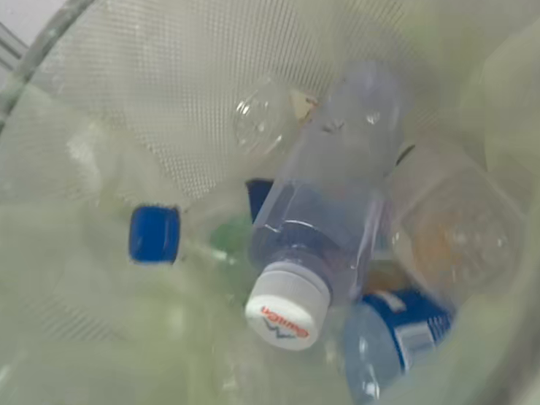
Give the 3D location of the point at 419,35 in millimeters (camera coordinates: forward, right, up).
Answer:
(261, 85, 88)

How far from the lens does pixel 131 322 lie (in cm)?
25.4

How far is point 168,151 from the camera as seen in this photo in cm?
32.1

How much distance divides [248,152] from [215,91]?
46mm

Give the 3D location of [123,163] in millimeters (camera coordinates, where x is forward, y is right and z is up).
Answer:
(292, -83, 22)

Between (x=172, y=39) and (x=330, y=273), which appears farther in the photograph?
(x=172, y=39)

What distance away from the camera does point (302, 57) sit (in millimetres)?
312

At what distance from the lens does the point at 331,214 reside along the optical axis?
0.250 m

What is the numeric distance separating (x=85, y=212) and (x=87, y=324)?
0.184 ft

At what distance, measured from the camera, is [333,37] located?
0.967 feet

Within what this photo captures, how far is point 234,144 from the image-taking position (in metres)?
0.342

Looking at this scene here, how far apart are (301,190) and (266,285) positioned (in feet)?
0.183

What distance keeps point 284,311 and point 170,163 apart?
145mm

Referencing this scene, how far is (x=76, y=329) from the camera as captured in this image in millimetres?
231

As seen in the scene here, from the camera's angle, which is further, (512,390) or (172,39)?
(172,39)

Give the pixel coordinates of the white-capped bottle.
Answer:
(333, 174)

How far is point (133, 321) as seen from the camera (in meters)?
0.256
